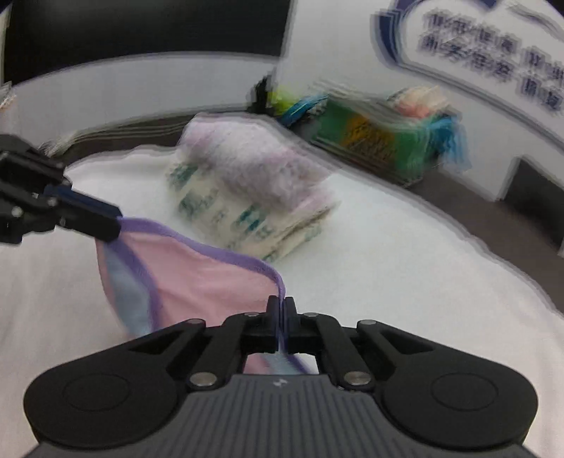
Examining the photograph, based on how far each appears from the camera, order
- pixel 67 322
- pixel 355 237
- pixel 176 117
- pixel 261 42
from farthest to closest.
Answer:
pixel 261 42 > pixel 176 117 > pixel 355 237 > pixel 67 322

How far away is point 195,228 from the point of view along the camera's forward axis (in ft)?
0.96

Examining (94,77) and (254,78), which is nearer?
(94,77)

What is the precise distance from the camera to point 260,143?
253 millimetres

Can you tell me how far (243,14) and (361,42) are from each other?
4.008 feet

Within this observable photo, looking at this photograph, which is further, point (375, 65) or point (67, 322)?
point (375, 65)

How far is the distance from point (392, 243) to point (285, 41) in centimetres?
252.8

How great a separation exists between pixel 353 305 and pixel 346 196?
21.6cm

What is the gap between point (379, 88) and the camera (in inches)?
84.61

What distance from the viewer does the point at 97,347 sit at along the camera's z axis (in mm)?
160

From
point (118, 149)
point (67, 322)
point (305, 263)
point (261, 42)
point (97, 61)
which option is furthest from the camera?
point (261, 42)

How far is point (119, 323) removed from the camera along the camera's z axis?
183 millimetres

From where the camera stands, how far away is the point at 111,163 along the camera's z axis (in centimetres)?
36.6

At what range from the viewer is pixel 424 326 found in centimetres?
23.3

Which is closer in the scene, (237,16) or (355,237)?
(355,237)

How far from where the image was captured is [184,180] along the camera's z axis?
0.31m

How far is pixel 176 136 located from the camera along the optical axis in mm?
529

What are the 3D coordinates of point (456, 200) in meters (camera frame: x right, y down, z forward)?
(0.421, -0.095, 0.532)

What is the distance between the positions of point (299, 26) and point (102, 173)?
8.665ft

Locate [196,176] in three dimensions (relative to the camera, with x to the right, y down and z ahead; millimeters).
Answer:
(-102, -75, 297)

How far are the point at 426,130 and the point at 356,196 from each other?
24.5 cm

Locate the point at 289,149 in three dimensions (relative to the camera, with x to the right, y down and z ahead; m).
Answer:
(0.007, -0.088, 0.250)

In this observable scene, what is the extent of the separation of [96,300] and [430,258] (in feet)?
1.30
